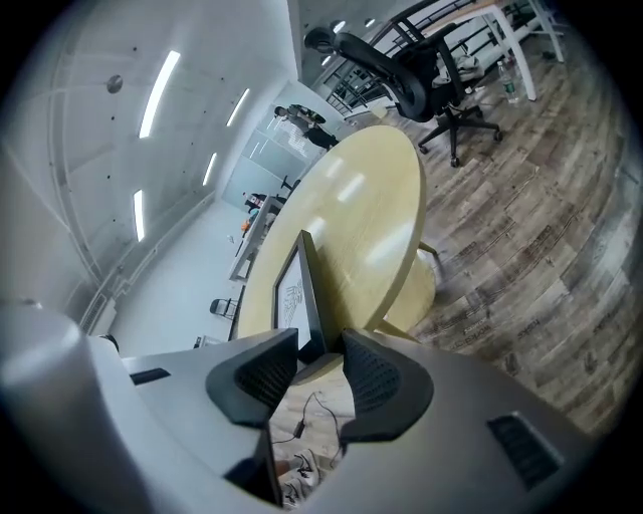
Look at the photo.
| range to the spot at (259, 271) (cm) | 44.3 |
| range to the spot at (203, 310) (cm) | 328.1 |
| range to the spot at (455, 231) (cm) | 63.6 |
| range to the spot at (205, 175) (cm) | 406.5 |
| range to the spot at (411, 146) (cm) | 13.7 |
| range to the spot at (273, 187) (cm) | 564.5 |
